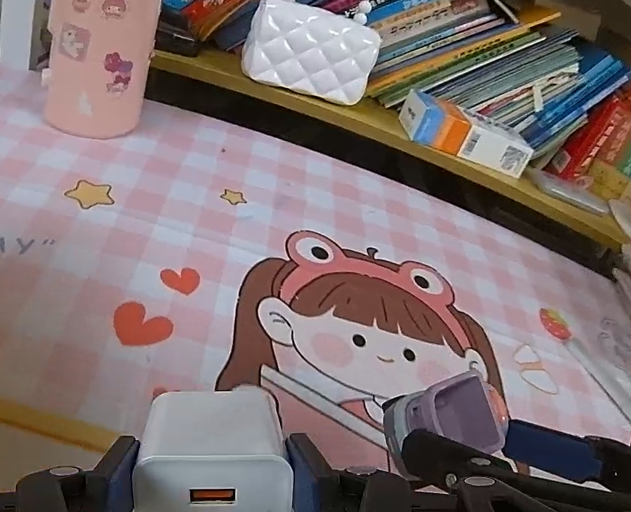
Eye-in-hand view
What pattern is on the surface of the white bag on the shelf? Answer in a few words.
Quilted diamond pattern

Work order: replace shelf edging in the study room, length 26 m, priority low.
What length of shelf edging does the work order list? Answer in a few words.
26 m

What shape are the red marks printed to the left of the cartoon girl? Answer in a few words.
Heart-shaped

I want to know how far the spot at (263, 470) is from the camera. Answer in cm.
approx. 12 centimetres

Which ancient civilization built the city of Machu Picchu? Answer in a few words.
The Inca

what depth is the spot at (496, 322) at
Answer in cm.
approx. 43 centimetres

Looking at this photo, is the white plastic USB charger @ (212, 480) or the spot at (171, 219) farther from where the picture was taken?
the spot at (171, 219)

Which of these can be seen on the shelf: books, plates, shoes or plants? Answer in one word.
Books

